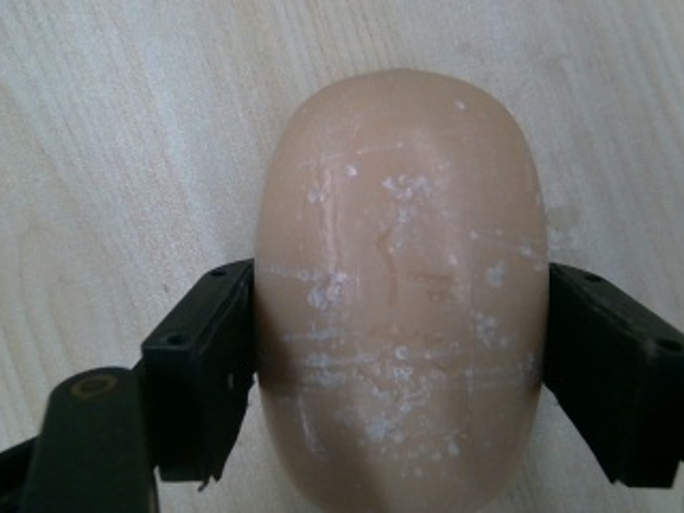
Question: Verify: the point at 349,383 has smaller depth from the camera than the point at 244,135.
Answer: yes

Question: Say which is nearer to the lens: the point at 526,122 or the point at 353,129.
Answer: the point at 353,129

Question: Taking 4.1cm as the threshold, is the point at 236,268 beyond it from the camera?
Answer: yes

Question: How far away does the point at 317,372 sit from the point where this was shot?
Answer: 7.3cm

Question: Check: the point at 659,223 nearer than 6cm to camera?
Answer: no

